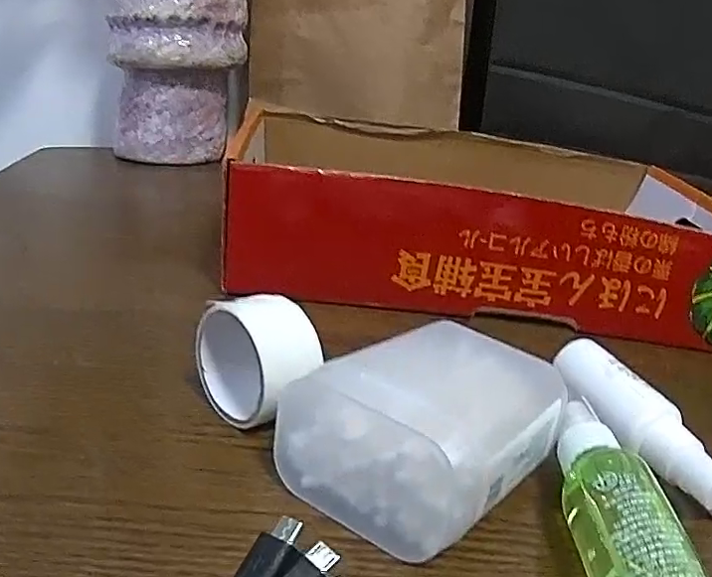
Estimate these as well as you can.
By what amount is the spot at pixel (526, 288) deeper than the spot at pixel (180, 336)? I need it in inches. 2.2
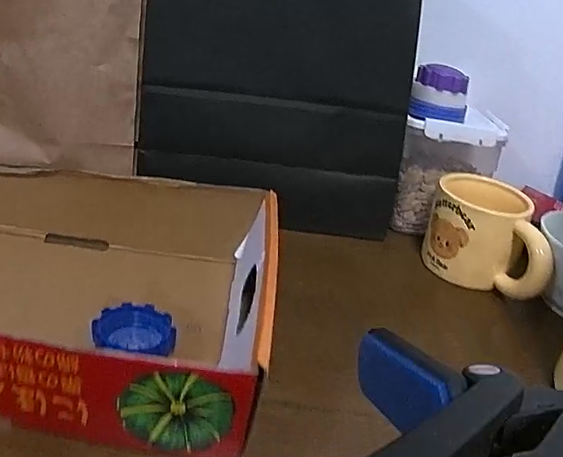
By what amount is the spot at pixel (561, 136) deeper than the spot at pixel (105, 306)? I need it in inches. 9.6
